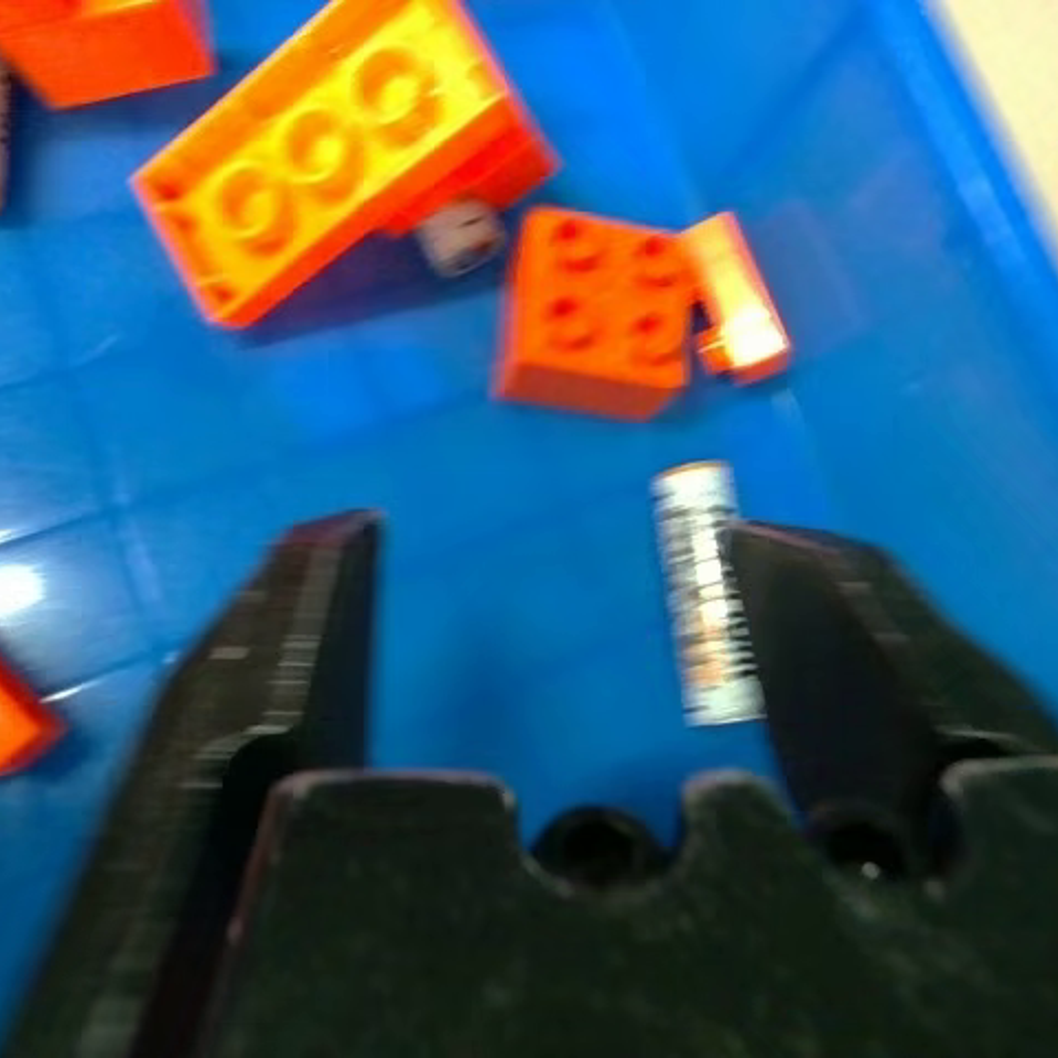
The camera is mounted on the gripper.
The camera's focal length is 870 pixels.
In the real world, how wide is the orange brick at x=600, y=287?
34 mm
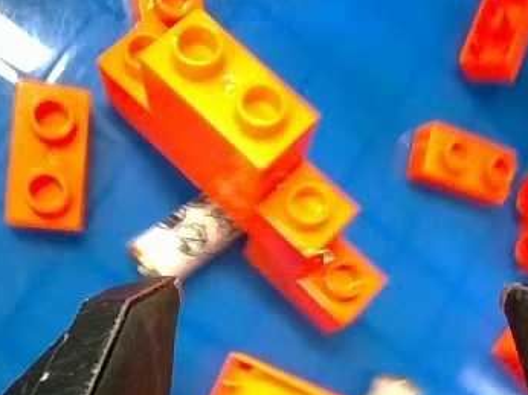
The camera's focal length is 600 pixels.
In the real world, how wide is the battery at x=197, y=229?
14 mm
